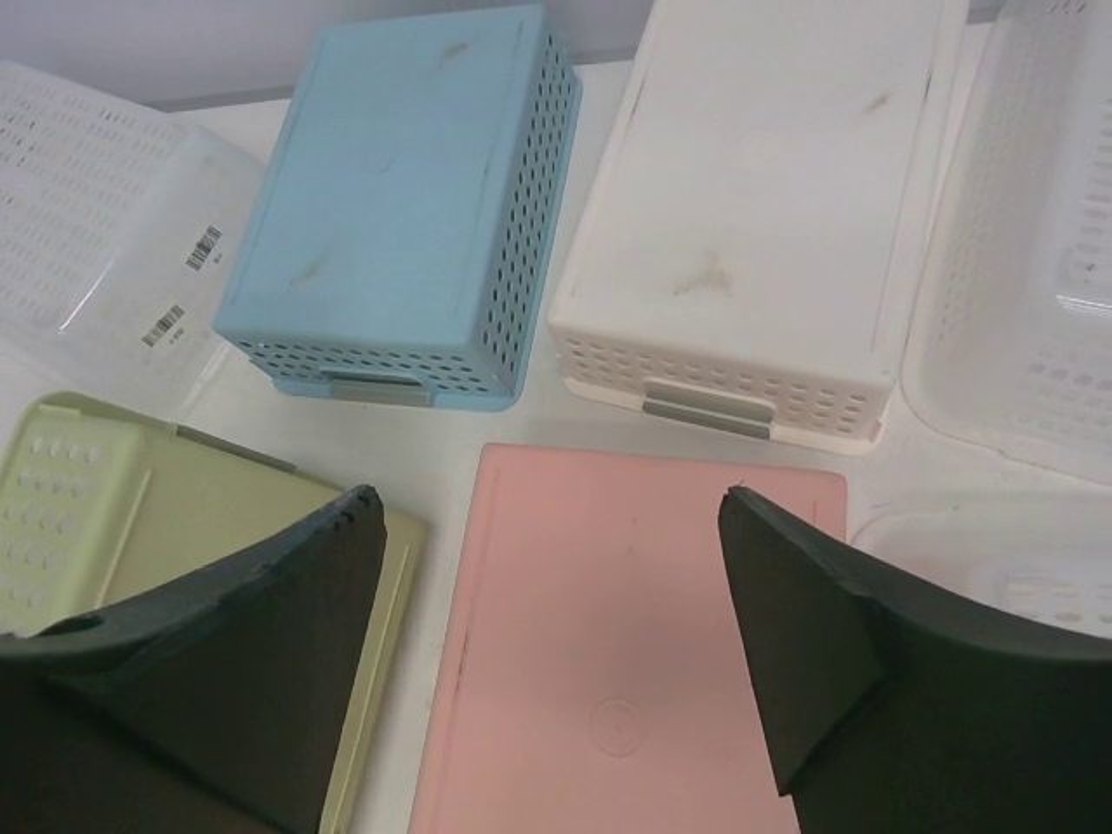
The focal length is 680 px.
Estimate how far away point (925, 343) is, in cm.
40.8
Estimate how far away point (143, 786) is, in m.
0.07
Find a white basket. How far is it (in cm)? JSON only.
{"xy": [125, 204], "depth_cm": 48.7}
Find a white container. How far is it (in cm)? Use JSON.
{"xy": [751, 238], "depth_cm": 37.5}
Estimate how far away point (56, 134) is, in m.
0.53
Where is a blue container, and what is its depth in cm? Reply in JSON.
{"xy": [388, 278], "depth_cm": 42.8}
